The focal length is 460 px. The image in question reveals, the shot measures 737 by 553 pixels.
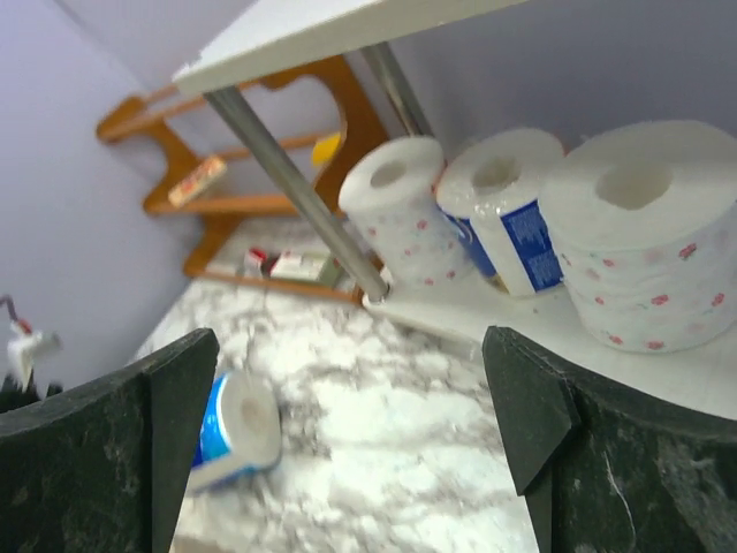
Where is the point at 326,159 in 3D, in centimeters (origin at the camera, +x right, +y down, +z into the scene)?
(-5.2, -14.0, 53.2)

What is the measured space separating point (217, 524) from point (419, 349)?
297 millimetres

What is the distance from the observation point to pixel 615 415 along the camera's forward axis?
75 mm

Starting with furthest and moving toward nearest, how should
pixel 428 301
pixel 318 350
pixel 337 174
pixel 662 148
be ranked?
pixel 318 350 > pixel 337 174 > pixel 428 301 > pixel 662 148

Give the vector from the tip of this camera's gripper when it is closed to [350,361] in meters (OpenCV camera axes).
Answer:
(-0.018, 0.082, 0.401)

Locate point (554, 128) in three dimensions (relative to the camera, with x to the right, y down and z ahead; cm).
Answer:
(18.3, -14.9, 44.8)

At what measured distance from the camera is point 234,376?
19.77 inches

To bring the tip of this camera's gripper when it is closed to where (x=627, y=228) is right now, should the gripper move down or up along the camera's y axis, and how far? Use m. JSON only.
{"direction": "up", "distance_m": 0.047}

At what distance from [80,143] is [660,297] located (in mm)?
856

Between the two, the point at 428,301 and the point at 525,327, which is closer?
the point at 525,327

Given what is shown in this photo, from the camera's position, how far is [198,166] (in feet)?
2.882

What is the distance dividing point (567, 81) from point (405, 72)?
6.74 inches

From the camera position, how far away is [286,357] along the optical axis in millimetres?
617

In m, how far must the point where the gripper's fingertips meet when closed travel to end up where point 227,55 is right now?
0.207

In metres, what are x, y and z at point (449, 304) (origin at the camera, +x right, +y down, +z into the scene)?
(0.076, 0.025, 0.439)

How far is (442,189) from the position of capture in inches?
14.88

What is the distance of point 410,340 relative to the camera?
0.522 m

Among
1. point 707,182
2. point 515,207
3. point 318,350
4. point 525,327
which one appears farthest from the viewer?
point 318,350

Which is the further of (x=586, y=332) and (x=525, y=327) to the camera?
(x=525, y=327)

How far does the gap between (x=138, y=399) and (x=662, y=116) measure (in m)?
0.441

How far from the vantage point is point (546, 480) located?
9.9cm

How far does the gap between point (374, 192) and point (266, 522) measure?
0.354 metres

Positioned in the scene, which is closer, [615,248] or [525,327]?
[615,248]

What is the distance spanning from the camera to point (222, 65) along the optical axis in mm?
275

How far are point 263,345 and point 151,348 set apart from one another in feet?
0.978

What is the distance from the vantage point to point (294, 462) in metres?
0.498

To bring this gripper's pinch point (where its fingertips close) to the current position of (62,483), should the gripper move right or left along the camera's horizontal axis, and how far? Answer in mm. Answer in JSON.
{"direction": "left", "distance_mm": 43}
